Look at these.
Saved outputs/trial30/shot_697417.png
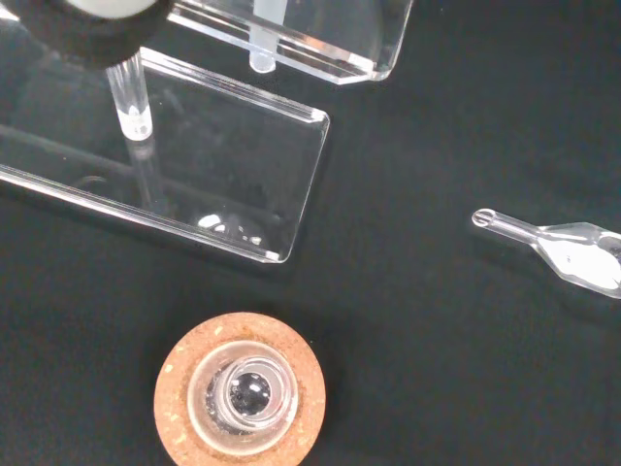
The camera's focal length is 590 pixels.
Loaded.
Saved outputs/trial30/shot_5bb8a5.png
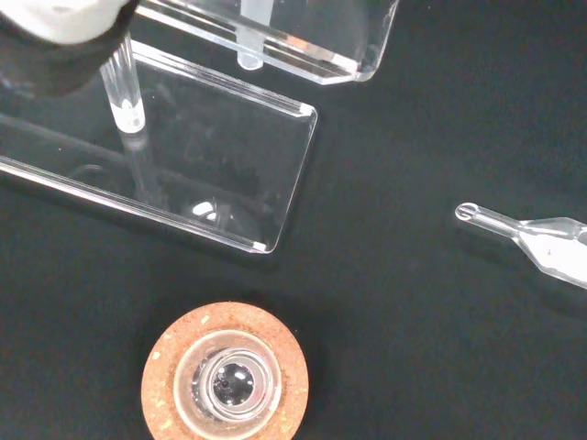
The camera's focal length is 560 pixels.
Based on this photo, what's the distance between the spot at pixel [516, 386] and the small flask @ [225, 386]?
~0.167m

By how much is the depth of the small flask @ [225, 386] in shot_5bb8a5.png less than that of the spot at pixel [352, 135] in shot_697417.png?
0.093m

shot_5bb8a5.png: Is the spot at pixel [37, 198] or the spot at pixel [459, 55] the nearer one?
The spot at pixel [37, 198]

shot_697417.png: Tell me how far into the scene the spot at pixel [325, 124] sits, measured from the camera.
~0.346m

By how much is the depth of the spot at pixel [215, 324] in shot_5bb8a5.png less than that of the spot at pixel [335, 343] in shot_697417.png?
0.044m

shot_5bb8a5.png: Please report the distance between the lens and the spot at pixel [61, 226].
~0.295m

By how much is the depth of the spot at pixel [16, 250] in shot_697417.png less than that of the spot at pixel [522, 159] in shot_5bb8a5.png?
0.060m

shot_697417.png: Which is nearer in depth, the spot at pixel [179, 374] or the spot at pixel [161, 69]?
The spot at pixel [179, 374]

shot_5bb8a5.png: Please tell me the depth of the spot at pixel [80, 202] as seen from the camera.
~0.299m

